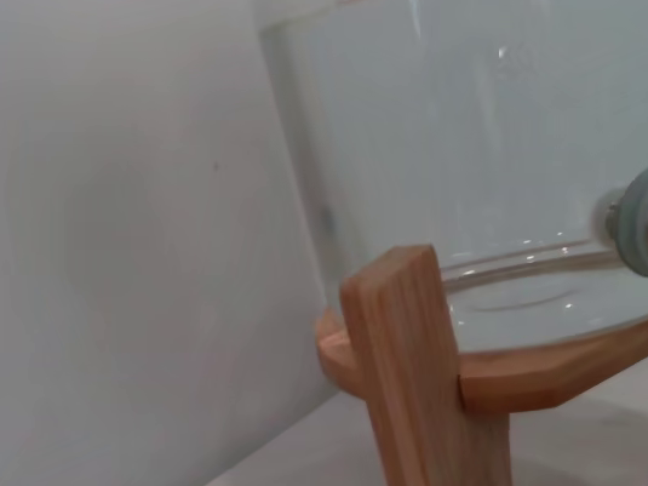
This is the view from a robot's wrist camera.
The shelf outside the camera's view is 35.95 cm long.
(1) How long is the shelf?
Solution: 35.95 cm
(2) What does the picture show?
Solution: A clear glass container with a little liquid in the bottom sits in a wooden stand beside a plain pale wall.
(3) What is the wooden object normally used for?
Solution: Holding up a container
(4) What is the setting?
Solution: Indoors, by a plain pale wall
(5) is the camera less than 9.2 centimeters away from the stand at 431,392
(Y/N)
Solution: N
